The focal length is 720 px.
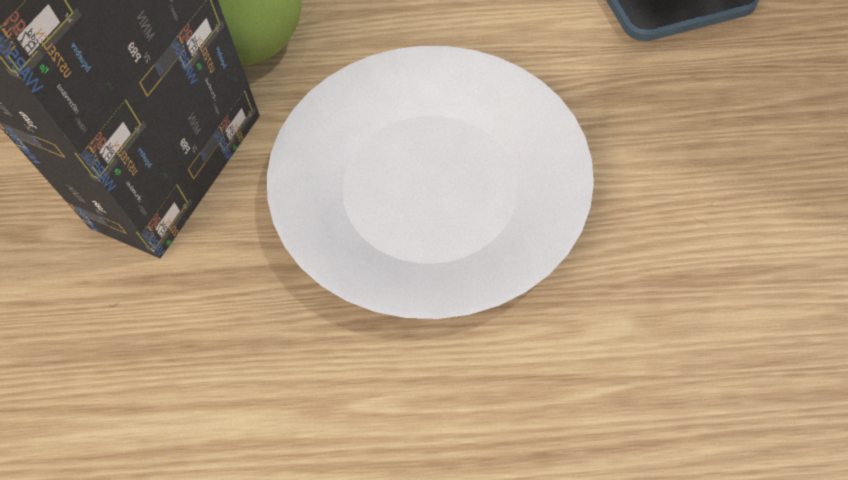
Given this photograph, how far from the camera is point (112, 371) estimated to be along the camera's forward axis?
306mm

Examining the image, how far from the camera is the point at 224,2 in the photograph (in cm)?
33.5

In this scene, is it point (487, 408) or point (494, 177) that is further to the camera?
point (494, 177)

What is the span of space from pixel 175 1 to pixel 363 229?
12.3 cm

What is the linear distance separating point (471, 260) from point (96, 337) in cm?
16.7

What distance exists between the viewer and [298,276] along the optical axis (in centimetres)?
32.5

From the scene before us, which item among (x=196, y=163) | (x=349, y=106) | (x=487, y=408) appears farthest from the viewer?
(x=349, y=106)

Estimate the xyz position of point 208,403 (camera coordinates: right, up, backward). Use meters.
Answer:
(-0.089, -0.068, -0.298)

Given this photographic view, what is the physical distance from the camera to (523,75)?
0.353 m

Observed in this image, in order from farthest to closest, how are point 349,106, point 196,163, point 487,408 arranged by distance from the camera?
1. point 349,106
2. point 196,163
3. point 487,408

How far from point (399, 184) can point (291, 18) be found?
0.101 meters

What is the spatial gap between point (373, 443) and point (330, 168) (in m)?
0.130

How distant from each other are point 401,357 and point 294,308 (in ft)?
0.173

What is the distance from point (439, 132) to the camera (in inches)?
14.02

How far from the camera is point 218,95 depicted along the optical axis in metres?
0.327

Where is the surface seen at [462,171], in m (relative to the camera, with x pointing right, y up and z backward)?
(0.018, 0.033, -0.345)

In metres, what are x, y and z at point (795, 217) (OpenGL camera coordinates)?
(0.171, 0.010, -0.332)

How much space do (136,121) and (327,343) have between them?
0.118 metres

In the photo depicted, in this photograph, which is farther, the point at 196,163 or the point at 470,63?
the point at 470,63

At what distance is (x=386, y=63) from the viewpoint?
0.361 metres

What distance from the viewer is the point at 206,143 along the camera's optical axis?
1.088 feet

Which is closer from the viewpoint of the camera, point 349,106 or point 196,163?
point 196,163

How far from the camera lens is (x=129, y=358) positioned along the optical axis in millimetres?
309
